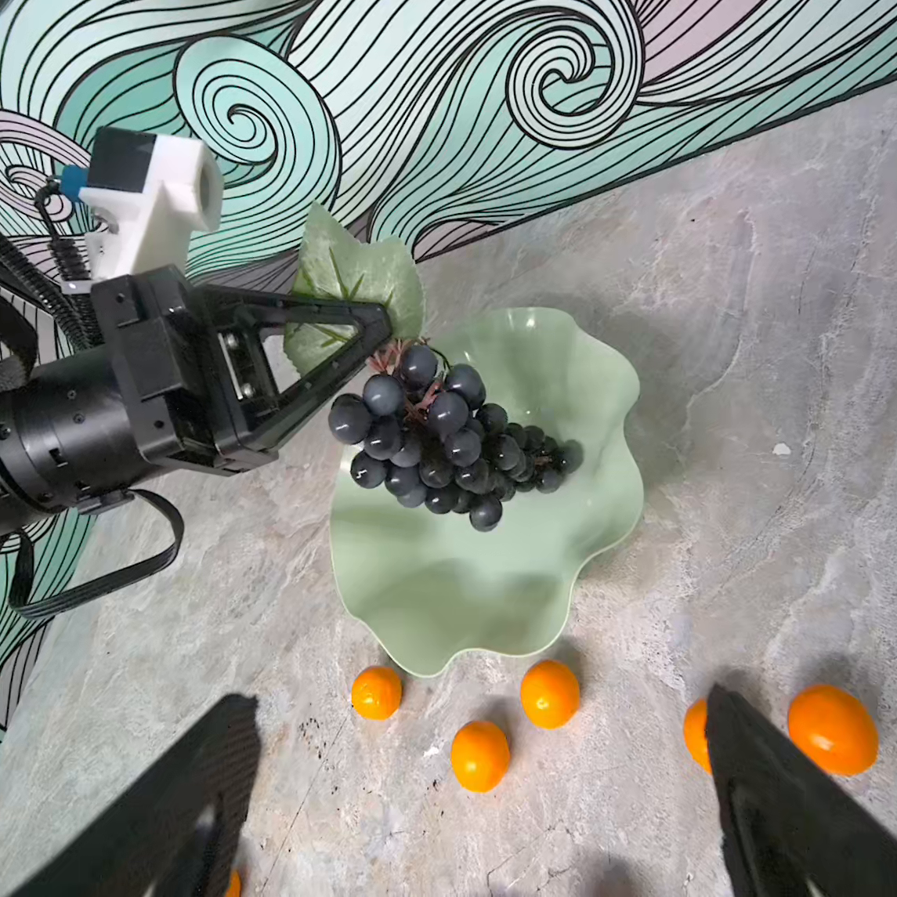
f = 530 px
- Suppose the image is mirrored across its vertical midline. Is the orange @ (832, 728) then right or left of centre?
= left
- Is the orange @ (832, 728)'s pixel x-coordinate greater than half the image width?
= yes
